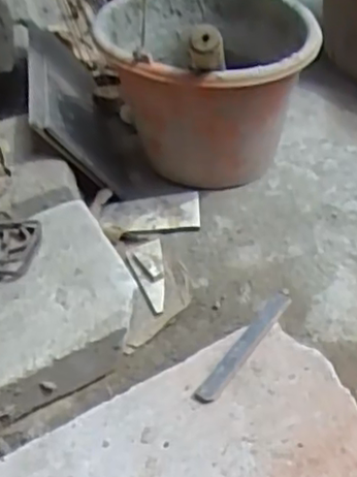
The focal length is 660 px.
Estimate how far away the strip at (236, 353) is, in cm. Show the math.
Edges: (287, 291), (200, 402)
Real size: about 13.7 cm
Apparent size = sqrt((287 - 200)^2 + (402 - 291)^2) = 141 px
Distance from the camera = focal length * real size / apparent size = 660 * 13.7 / 141 = 64.1 cm
